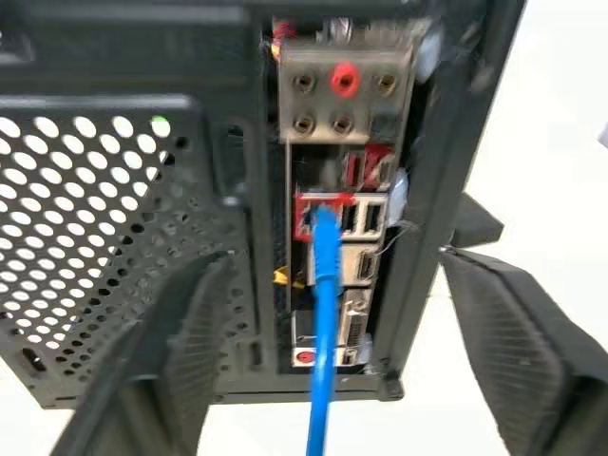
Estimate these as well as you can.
Q1. Is the spot at pixel [62, 377] nearer to the point the photo was taken from than the port seen at [307, 217]?
A1. no

Q2. What's the 3D distance the spot at pixel [62, 377] to the port seen at [307, 217]? A rough figure will do. Reply in plain English.
A2. As the crow flies, the spot at pixel [62, 377] to the port seen at [307, 217] is 14 cm.

Q3. distance from camera to the spot at pixel [107, 147]? A rough figure will do. Reply in plain English.
A3. The camera sees the spot at pixel [107, 147] at a depth of 11 cm.

Q4. For the spot at pixel [386, 277] and the spot at pixel [423, 75], whose distance to the camera is larger? Reply in plain English.
A4. In this photo, of the spot at pixel [386, 277] and the spot at pixel [423, 75], the more distant one is the spot at pixel [386, 277].

Q5. What is the distance between the camera and the spot at pixel [503, 273]? A rough figure will do. Reply in plain English.
A5. The camera depth at the spot at pixel [503, 273] is 8 cm.

Q6. Give me the depth of the spot at pixel [234, 170]. A rough figure will do. Reply in plain English.
A6. Along the camera's viewing axis, the spot at pixel [234, 170] is 11 cm out.

Q7. From this vantage point, how far off is the spot at pixel [362, 265]? A rough figure will do. Reply in plain English.
A7. The camera depth at the spot at pixel [362, 265] is 14 cm.

